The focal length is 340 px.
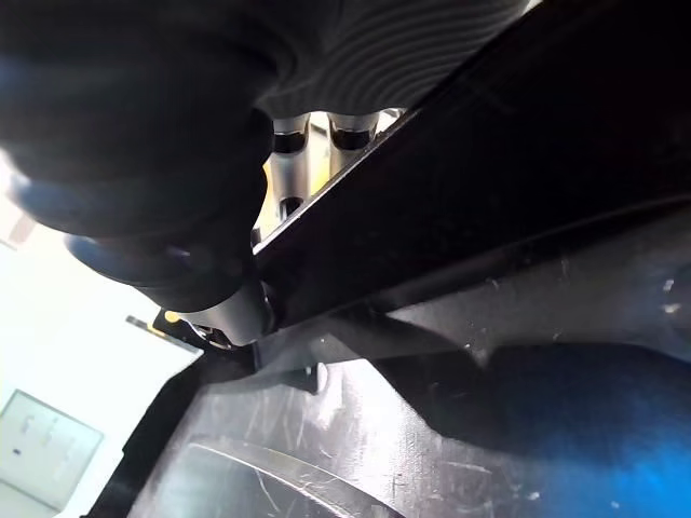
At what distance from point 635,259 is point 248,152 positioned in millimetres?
76

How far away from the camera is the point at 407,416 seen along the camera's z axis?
0.09 metres

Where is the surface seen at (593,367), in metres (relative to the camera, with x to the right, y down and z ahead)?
(0.050, 0.017, 0.065)

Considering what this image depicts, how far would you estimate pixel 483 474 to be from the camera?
72 millimetres

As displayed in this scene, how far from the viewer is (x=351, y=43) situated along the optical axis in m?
0.07

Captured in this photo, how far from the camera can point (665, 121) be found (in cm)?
6.1

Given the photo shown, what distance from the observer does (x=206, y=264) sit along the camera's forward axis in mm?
75

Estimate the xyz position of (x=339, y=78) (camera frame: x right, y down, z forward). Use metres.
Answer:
(0.003, -0.048, 0.083)

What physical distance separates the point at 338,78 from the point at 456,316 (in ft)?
0.22

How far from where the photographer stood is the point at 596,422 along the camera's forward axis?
0.06 meters

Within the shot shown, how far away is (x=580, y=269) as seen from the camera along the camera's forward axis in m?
0.07

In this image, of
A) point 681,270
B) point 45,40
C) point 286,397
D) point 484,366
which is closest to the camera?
point 45,40

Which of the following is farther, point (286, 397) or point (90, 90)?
point (286, 397)

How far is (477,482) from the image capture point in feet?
0.24

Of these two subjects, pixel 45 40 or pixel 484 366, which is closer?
pixel 45 40

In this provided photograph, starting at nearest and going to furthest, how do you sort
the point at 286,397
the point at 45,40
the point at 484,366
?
the point at 45,40
the point at 484,366
the point at 286,397

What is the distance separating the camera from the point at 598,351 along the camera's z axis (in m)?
0.07

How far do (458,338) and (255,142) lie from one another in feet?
0.22

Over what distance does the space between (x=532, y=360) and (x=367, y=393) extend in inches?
1.81

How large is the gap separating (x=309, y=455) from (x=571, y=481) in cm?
7.1

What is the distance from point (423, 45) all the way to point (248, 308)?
0.08m

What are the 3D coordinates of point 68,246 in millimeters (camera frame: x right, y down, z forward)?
(-51, -6, 67)

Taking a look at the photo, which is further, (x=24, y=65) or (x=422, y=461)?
(x=422, y=461)
